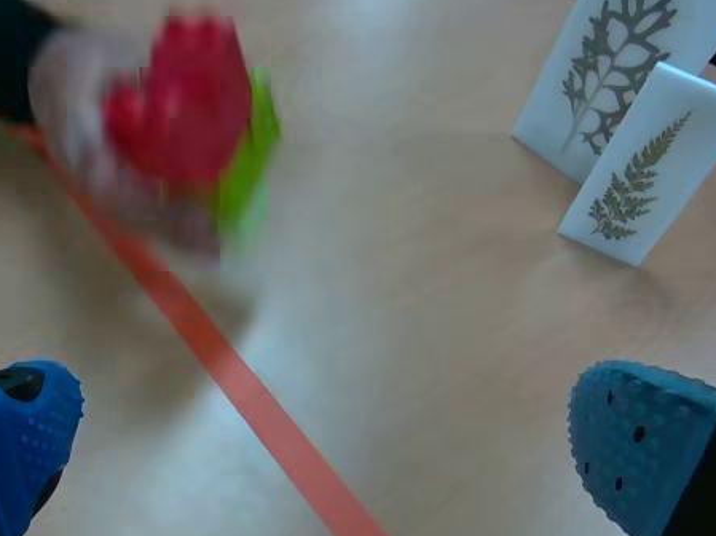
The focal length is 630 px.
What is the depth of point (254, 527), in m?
0.269
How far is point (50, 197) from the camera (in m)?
0.376
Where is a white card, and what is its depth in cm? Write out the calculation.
Position in the image: (683, 120)
Edges: (607, 252), (710, 83)
Size in the image = √((710 − 607)² + (252 − 83)²) = 198 px
Physical size ≈ 11.2 cm
Distance from the camera = focal length × physical size ÷ size in the image = 630 × 11.2 ÷ 198 = 35.6 cm
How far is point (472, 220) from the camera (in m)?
0.412
